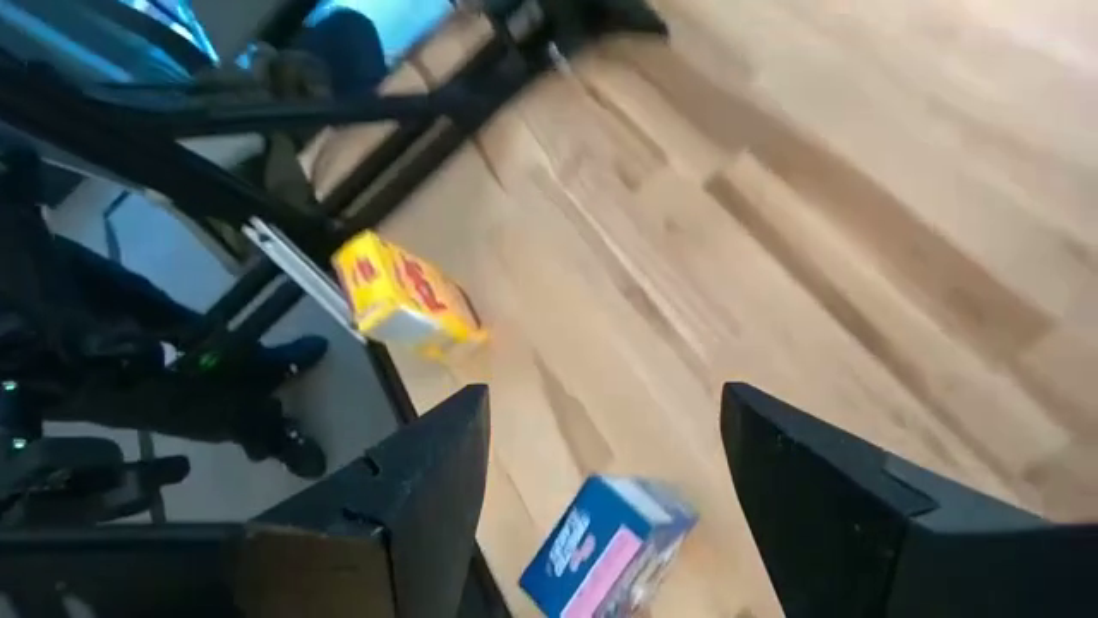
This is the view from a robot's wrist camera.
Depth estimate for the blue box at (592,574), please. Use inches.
11 in

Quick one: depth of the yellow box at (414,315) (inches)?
16 in

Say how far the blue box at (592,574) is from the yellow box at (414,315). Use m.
0.22 m

